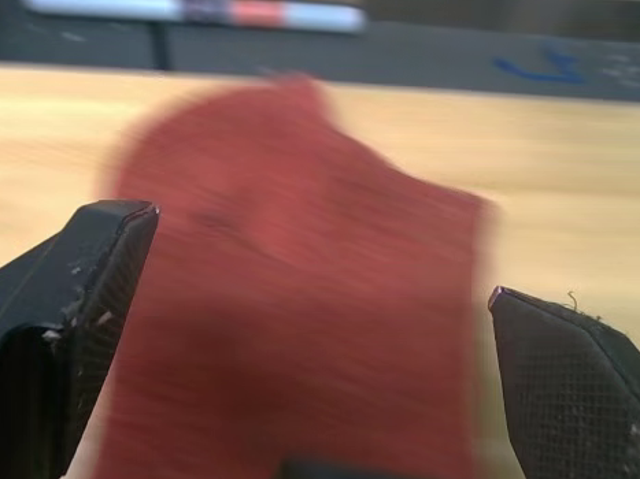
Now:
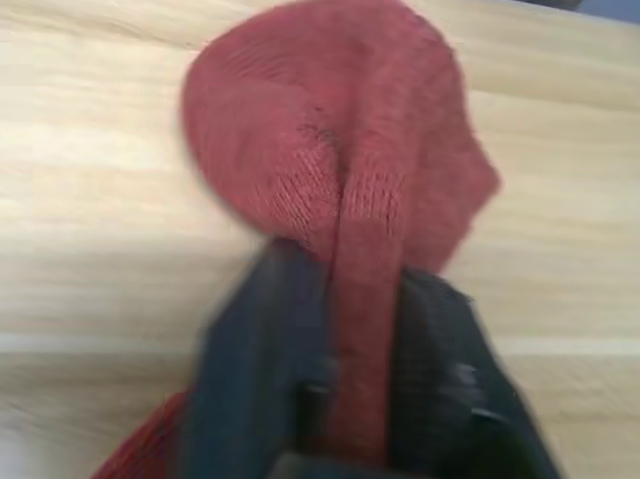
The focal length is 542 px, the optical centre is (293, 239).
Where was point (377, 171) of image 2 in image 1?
moved
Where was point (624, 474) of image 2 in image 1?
out of view
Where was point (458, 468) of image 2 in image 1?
on the gripper
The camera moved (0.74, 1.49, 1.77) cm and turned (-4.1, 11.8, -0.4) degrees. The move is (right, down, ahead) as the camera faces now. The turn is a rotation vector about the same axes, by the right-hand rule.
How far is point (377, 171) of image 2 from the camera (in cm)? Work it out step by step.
Match in image 1: it moved, so can't triangulate
Estimated depth ≈ 8.8 cm
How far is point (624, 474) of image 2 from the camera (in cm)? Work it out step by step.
Match in image 1: out of view, so can't triangulate
Estimated depth ≈ 11.4 cm
